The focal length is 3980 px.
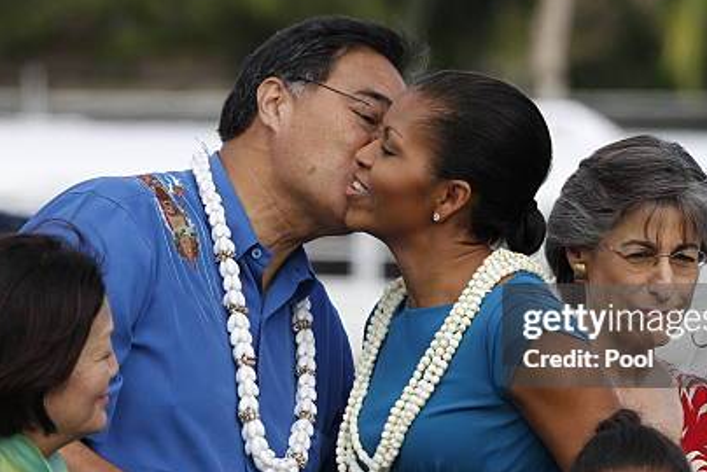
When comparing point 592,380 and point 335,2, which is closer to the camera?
point 592,380

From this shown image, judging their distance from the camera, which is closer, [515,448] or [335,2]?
[515,448]

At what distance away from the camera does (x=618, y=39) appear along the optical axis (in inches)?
2045

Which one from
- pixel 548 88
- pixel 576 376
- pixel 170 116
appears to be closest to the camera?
pixel 576 376

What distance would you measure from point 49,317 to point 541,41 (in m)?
40.1

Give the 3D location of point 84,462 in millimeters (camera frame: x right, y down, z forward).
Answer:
(-458, 387, 6797)

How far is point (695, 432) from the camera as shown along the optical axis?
6.94 m

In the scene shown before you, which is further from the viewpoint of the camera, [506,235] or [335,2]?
[335,2]

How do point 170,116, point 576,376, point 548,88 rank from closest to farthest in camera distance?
1. point 576,376
2. point 170,116
3. point 548,88

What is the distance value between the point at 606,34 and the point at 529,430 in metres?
45.9

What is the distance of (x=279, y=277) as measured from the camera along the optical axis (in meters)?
7.72

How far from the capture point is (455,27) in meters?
49.3

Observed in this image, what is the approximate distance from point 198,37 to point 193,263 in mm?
38153

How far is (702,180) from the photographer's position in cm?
744

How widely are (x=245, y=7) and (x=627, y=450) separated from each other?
38064 millimetres

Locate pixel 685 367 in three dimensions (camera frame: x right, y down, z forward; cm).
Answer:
(59, 24, 707)

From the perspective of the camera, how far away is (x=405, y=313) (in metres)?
7.18

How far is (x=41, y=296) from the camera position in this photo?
601 cm

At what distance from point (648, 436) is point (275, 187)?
1.42 meters

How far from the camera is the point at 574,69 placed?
52533 mm

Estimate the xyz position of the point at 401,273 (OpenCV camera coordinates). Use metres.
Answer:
(0.09, 0.07, 7.26)

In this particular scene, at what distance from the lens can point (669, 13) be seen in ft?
152

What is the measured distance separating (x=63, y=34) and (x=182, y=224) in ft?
129
